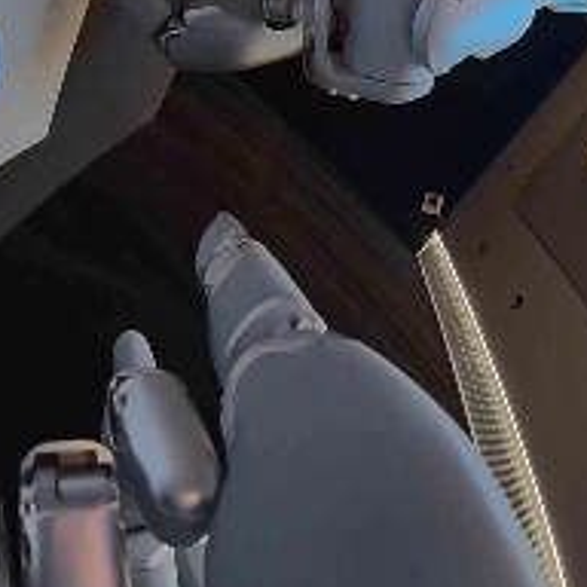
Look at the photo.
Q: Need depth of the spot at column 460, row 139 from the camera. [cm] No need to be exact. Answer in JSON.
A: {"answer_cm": 275}
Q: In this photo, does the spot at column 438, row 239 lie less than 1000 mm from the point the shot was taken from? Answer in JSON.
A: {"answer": false}
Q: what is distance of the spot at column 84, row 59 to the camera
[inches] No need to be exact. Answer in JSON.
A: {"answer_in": 14}
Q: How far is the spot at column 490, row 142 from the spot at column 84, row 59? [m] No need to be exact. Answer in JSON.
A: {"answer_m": 2.95}
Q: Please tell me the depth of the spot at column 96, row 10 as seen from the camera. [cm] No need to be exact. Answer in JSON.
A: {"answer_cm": 32}
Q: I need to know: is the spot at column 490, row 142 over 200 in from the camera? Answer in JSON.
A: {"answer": false}
